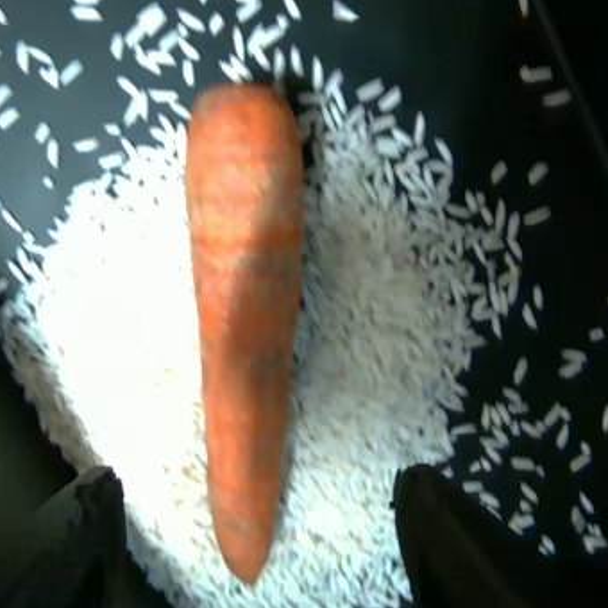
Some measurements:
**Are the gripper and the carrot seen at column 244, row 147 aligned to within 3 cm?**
No.

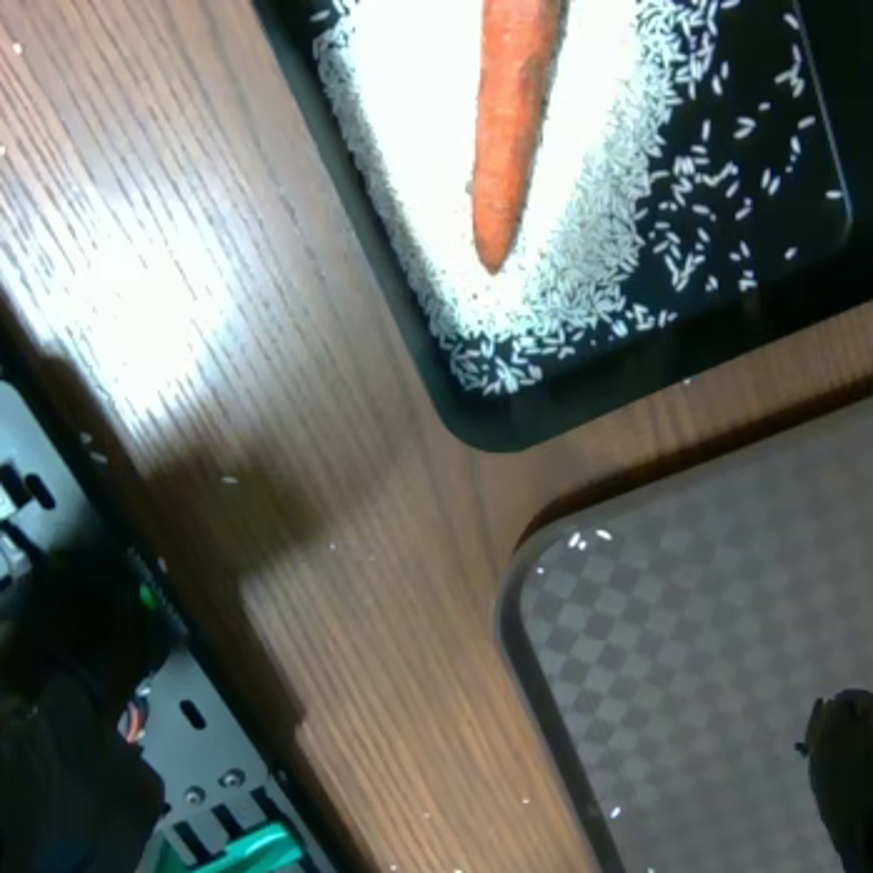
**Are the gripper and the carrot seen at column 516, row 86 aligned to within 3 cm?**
No.

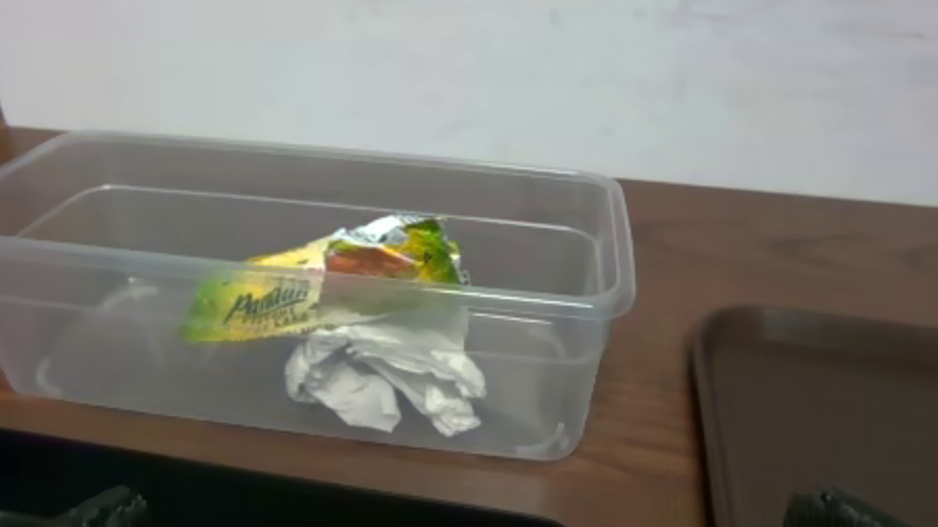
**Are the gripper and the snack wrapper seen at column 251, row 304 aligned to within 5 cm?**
No.

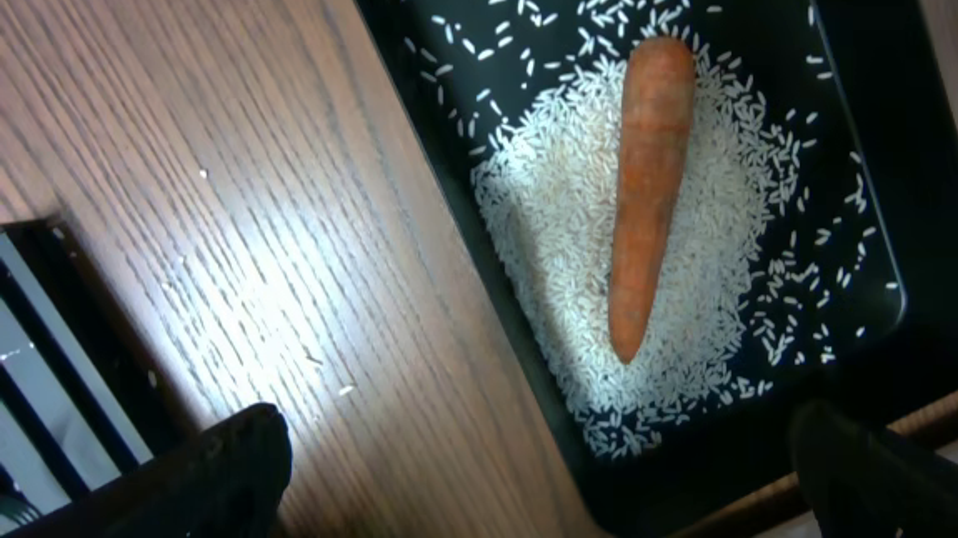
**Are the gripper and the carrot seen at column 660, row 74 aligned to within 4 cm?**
No.

